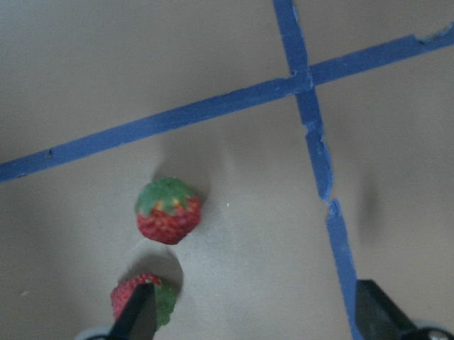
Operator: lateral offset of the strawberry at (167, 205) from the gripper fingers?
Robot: 4.2 centimetres to the left
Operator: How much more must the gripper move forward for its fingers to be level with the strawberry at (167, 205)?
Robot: About 0.6 centimetres
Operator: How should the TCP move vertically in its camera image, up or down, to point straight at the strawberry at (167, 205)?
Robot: Up
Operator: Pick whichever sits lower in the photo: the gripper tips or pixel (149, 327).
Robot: Pixel (149, 327)
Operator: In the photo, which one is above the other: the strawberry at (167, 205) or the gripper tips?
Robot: The strawberry at (167, 205)
